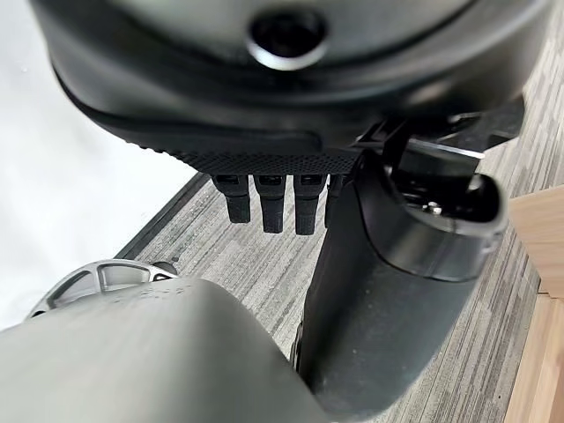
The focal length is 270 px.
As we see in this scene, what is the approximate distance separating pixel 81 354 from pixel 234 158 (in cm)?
8.1

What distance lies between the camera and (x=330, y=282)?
69mm

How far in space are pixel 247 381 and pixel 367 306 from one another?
4.1 cm

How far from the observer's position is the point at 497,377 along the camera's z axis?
0.952 metres

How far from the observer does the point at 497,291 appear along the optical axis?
3.373 ft

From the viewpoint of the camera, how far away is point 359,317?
0.063 m

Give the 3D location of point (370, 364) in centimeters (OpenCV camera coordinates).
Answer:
(1.9, 3.6, 6.8)

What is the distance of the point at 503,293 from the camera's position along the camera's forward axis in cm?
104.0

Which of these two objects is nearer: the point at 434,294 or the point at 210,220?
the point at 434,294

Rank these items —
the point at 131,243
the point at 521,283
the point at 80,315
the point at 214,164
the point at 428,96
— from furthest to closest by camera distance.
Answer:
the point at 521,283 > the point at 131,243 > the point at 80,315 > the point at 214,164 > the point at 428,96

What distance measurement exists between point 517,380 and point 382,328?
122.1 cm

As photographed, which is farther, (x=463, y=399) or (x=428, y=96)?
(x=463, y=399)

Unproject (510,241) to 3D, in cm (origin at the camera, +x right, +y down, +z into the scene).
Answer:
(86.3, 7.9, 107.6)

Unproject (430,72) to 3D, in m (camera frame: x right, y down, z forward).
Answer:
(0.022, -0.024, 0.044)

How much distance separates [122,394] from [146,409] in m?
0.010

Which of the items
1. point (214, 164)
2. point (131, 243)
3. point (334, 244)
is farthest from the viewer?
point (131, 243)

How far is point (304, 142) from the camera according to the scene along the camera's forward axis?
0.058 meters

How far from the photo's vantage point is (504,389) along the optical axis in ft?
3.079

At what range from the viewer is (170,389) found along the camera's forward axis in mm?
68

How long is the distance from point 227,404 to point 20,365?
3.07 inches

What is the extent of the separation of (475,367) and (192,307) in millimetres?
1142

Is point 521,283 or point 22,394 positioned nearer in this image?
point 22,394

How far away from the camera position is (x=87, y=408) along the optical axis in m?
0.065
